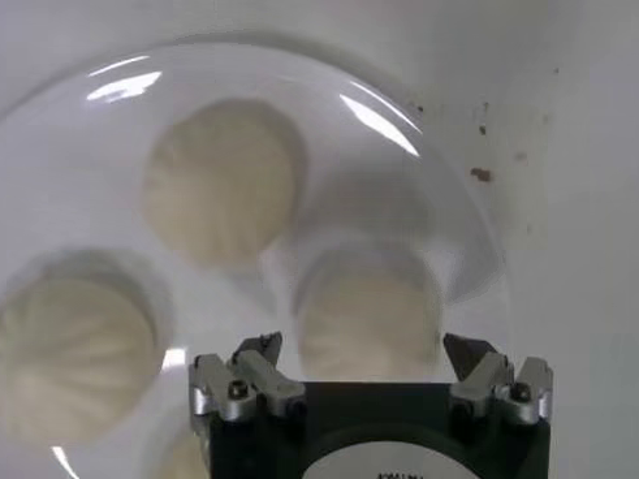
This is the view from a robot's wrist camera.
Input: Could you check if the spot at column 497, row 128 is closer to the camera than 400 millimetres? (Y/N)
Output: Y
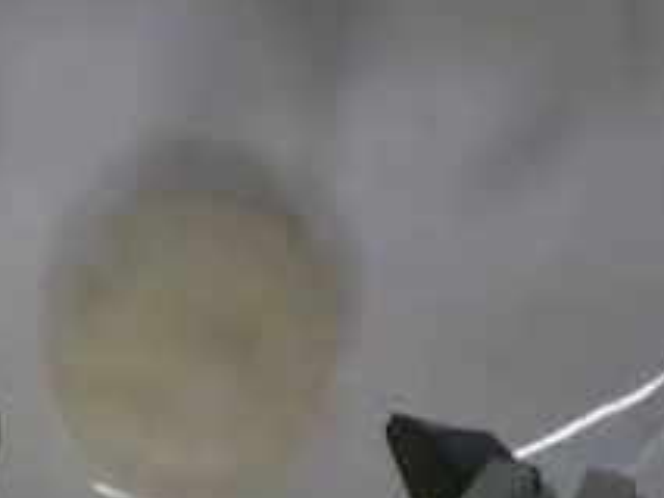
Input: Could you check if the spot at column 316, row 477 is closer to the camera than 580 millimetres? (Y/N)
Output: Y
